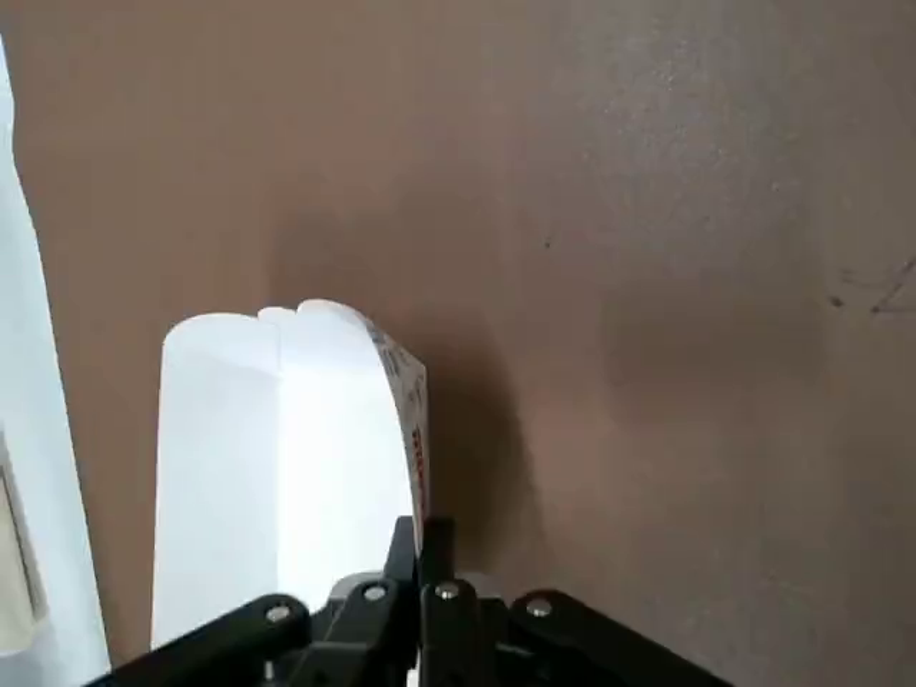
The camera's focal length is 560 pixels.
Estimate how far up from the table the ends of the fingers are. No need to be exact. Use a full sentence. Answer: To bring its tips level with the table, the hand must descend 49 mm.
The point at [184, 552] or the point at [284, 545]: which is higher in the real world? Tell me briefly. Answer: The one that's higher is the point at [184, 552].
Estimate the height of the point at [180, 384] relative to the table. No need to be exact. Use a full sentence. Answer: Relative to the table, the height of the point at [180, 384] is 53 mm.
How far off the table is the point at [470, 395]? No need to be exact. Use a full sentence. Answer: Relative to the table, the height of the point at [470, 395] is 0 mm.
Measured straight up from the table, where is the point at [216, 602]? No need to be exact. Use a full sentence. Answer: Measured up from the table, the point at [216, 602] is at 53 mm.
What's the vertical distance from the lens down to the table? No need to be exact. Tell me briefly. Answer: The camera is 176 mm above the table.
